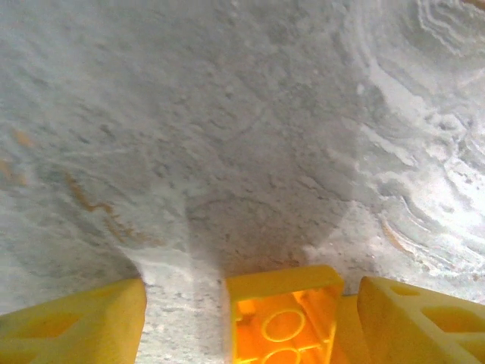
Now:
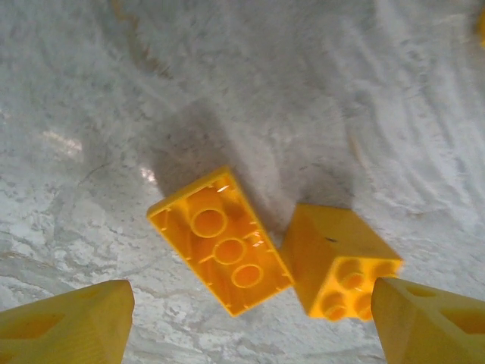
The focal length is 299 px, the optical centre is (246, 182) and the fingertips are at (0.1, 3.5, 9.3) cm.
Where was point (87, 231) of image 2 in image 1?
out of view
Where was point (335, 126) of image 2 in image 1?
[364, 226]
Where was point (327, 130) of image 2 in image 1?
[356, 233]
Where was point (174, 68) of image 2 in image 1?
[165, 234]
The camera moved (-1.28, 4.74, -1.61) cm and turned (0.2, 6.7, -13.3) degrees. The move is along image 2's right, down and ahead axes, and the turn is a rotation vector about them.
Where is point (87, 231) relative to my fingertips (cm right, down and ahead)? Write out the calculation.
Same point in image 1: out of view, so can't triangulate
Estimated depth: about 12.1 cm
Right of the camera = (x - centre x) * depth / focal length = (87 - 246) * 12.1 / 299 = -6.4 cm
Down from the camera = (y - centre y) * depth / focal length = (231 - 182) * 12.1 / 299 = 2.0 cm
Offset = (right, down, depth) - fingertips = (-6.4, 2.0, 12.1) - (0.1, 3.5, 9.3) = (-6.5, -1.5, 2.8) cm
Between the fingers? no
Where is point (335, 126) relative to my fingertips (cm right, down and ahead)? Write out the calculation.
Same point in image 1: (364, 226)
Lens distortion: small
Corrected for the turn = (364, 226) rotated by (-0.2, -6.7, 13.3) degrees = (313, 247)
Disparity in y = 247 - 126 = 121 px
Pixels from centre = 247 - 182 = 65 px
Depth = (focal length * move down - pixels from centre * move ahead) / disparity = (299 * 4.74 - 65 * (-1.61)) / 121 = (1417.26 - (-104.65)) / 121 = 1521.91 / 121 = 12.6 cm
Right of the camera = (x - centre x) * depth / focal length = (335 - 246) * 12.6 / 299 = 3.8 cm
Down from the camera = (y - centre y) * depth / focal length = (126 - 182) * 12.6 / 299 = -2.4 cm
Offset = (right, down, depth) - fingertips = (3.8, -2.4, 12.6) - (0.1, 3.5, 9.3) = (3.7, -5.9, 3.3) cm
Between the fingers? no
